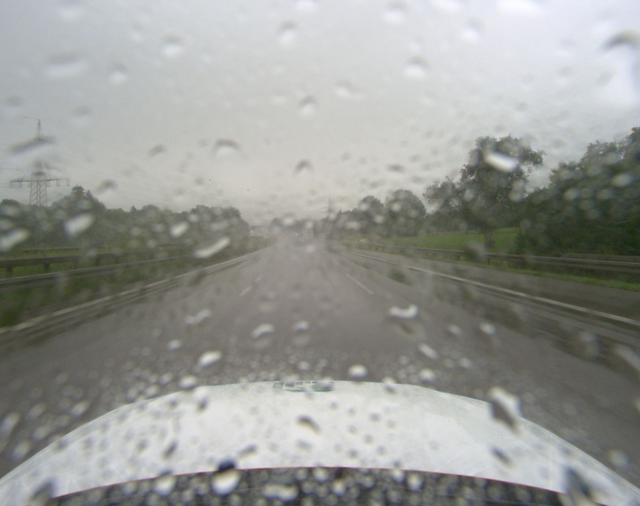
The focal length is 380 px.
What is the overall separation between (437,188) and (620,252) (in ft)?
157

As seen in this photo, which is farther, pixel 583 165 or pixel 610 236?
pixel 583 165

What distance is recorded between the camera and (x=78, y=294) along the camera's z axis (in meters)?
10.3

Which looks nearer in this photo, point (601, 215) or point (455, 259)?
point (601, 215)

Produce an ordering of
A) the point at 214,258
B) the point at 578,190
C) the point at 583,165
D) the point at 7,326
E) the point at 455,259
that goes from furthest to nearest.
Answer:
the point at 214,258 → the point at 455,259 → the point at 583,165 → the point at 578,190 → the point at 7,326

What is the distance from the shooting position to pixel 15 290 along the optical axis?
8.02m

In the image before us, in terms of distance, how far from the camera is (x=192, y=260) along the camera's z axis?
21703 millimetres

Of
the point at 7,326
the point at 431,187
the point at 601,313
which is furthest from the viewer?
the point at 431,187

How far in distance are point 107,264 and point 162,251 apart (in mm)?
4794

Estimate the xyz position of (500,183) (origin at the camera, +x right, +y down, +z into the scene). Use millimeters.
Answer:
(25126, -9744, 54333)

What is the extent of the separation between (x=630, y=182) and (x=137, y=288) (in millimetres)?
18735

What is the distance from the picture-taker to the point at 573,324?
6.97 meters

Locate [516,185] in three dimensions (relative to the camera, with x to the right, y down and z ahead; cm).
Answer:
(2705, -946, 5407)

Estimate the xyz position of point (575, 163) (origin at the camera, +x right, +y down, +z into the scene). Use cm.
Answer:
(1195, -423, 1843)

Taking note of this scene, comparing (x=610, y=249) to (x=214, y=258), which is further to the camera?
(x=214, y=258)

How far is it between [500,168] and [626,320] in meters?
51.6

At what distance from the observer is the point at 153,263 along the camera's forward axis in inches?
632

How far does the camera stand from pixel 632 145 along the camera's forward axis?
55.3 m

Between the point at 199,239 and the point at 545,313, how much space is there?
2771 centimetres

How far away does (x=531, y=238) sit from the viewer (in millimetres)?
21330

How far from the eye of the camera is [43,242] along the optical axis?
1161cm

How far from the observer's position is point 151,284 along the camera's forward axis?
13.3 meters

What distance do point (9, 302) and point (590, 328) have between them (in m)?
11.3
